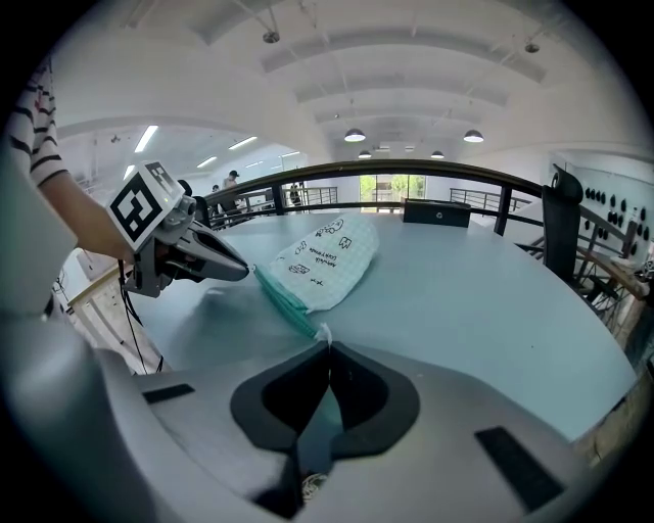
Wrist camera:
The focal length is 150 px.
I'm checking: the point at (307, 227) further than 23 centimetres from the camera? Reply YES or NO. YES
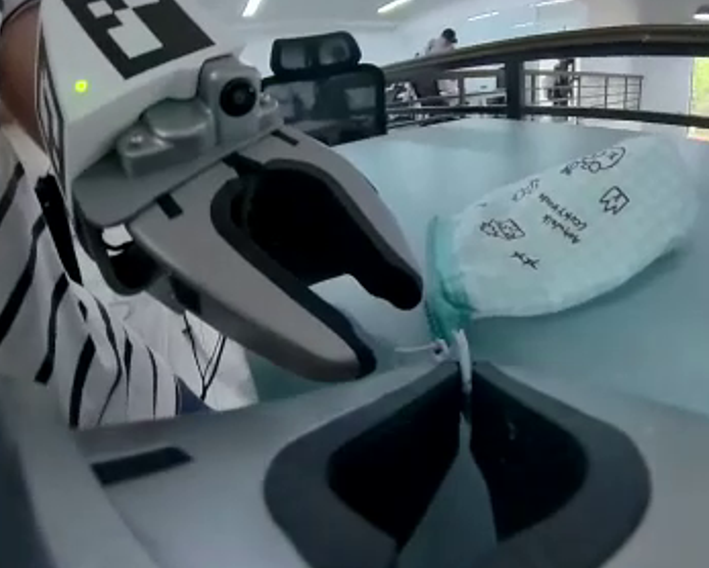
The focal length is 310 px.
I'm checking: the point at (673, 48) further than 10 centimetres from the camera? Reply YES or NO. YES
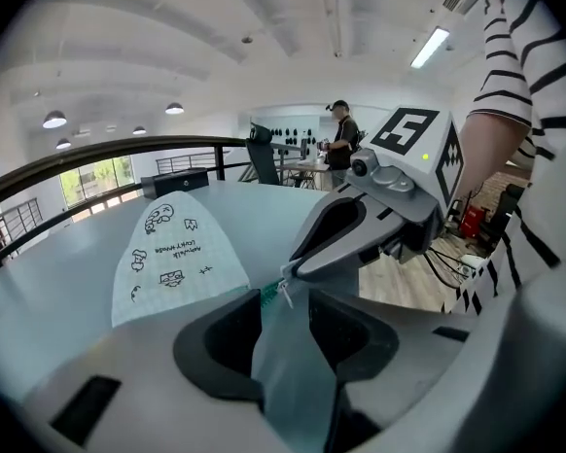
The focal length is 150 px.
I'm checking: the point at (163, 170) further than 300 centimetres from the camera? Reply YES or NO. YES
